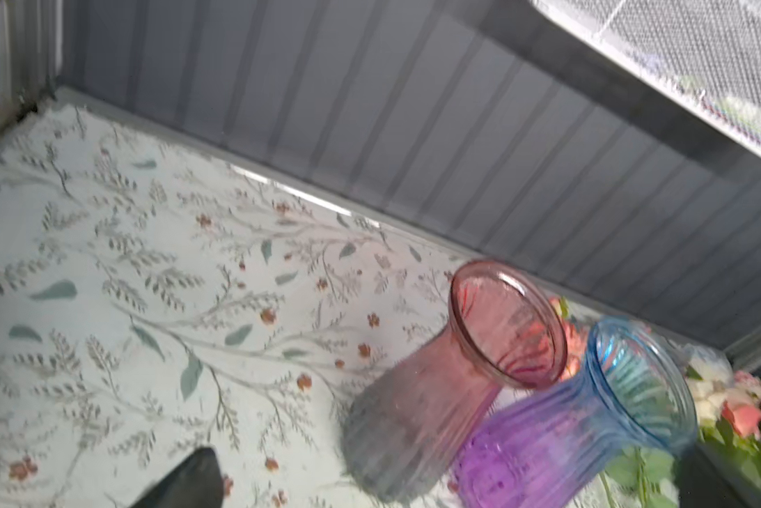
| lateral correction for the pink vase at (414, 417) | left |
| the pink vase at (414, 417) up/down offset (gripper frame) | down by 214mm |
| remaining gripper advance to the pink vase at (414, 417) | 195mm |
